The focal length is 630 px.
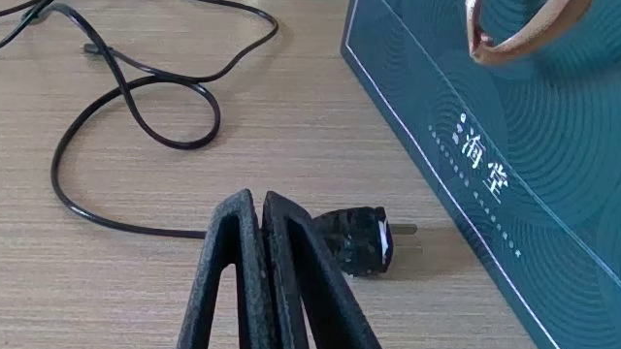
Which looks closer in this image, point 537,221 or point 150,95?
point 537,221

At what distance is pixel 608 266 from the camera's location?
0.764 ft

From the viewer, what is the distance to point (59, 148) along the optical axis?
0.33 m

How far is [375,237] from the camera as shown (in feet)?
0.94

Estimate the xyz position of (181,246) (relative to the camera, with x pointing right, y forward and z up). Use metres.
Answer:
(-0.061, 0.292, -0.034)

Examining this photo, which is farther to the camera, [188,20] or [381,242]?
[188,20]

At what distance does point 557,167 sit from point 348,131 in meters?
0.14

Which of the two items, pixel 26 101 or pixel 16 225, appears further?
pixel 26 101

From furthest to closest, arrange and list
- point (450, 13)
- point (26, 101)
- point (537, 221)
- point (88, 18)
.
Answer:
1. point (88, 18)
2. point (26, 101)
3. point (450, 13)
4. point (537, 221)

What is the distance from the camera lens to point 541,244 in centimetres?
26.5

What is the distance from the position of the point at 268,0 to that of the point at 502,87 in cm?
24.5

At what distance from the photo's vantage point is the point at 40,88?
36.9 centimetres

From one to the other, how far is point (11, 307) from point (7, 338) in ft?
0.05

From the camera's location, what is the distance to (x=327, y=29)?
44.9 centimetres

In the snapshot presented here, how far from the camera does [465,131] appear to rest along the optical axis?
305 mm

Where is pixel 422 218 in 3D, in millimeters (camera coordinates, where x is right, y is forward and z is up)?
(54, 327, -23)

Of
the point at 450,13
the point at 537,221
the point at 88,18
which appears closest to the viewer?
the point at 537,221

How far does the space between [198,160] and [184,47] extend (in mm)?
113

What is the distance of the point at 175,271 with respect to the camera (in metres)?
0.28

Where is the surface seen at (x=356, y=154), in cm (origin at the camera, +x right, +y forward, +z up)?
(2.3, 35.6, 1.0)

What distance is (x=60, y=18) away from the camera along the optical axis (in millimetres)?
430

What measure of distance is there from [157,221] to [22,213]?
2.67 inches

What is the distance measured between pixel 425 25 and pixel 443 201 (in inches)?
3.37
